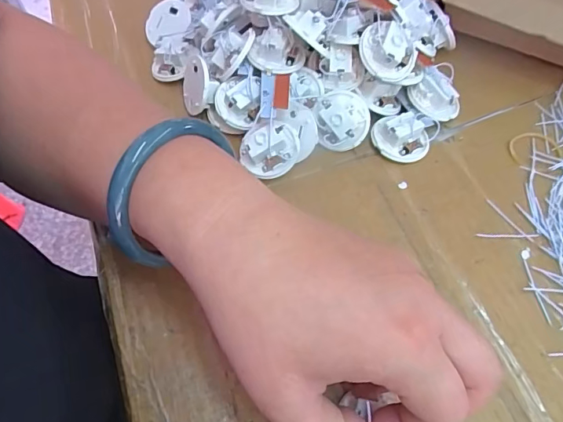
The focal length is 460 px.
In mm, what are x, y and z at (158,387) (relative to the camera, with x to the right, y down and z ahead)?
(-62, 89, 234)

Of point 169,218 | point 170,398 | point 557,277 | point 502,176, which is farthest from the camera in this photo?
point 502,176

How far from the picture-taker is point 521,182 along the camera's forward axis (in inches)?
11.54

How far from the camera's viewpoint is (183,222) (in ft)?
0.592

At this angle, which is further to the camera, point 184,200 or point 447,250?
point 447,250

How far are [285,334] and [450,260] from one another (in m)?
0.145

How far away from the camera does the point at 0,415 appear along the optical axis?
5.78 inches

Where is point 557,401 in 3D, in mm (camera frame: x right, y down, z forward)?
(135, 93, 226)

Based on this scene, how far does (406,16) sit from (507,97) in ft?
0.338

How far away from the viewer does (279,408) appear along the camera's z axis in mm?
171

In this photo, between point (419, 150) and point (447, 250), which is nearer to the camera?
point (447, 250)

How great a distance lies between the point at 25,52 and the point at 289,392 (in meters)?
0.209

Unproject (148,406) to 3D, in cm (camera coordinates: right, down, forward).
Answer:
(-6.6, 9.7, 23.0)

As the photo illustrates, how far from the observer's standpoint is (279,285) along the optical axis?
6.39 inches

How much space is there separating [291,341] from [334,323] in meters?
0.016

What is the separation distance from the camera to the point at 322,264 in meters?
0.168

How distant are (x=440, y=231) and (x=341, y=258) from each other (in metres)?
0.126

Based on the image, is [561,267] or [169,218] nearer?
[169,218]

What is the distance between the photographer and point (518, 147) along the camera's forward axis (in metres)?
0.308

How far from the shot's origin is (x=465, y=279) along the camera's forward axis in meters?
0.260

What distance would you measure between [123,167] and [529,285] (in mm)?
220

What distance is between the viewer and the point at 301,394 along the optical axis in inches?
6.65

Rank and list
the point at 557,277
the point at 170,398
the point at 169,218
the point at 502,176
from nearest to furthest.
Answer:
1. the point at 169,218
2. the point at 170,398
3. the point at 557,277
4. the point at 502,176
